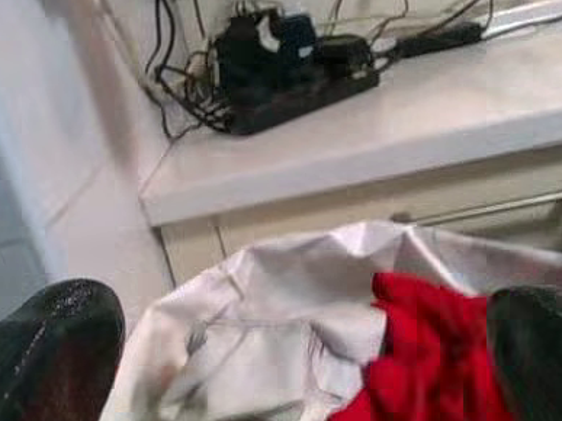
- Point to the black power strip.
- <291, 66>
